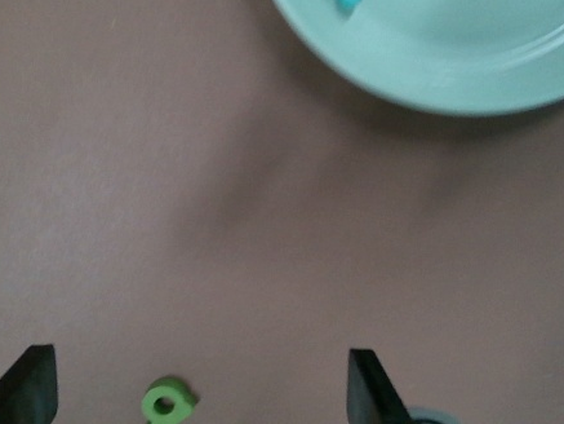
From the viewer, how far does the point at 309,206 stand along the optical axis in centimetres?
24.7

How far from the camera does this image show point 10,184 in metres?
0.240

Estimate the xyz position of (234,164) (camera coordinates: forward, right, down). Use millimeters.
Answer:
(241, -24, -23)

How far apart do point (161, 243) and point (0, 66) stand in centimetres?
11.6

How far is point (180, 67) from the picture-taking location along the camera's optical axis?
22.8 centimetres

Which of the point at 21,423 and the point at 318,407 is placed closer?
the point at 21,423

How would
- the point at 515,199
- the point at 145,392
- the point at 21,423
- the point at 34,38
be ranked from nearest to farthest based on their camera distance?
1. the point at 21,423
2. the point at 34,38
3. the point at 515,199
4. the point at 145,392

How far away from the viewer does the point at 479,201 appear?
0.249 meters

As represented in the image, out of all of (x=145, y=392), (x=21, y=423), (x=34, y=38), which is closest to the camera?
(x=21, y=423)

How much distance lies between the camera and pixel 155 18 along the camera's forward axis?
222mm

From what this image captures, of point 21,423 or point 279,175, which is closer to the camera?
point 21,423

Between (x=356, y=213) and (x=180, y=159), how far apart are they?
0.296 feet

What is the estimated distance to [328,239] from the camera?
0.827 ft

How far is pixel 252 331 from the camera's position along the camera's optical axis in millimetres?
263

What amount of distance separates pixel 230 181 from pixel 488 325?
5.90 inches

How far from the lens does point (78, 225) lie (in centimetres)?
24.6

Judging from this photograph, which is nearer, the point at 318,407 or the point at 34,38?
the point at 34,38

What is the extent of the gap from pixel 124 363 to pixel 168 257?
0.065 metres

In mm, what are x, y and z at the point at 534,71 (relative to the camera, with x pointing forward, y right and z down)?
(223, 110, -61)

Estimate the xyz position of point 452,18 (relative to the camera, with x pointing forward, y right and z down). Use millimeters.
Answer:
(223, 75, -86)

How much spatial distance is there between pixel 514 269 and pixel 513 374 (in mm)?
57

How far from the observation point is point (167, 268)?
9.97 inches
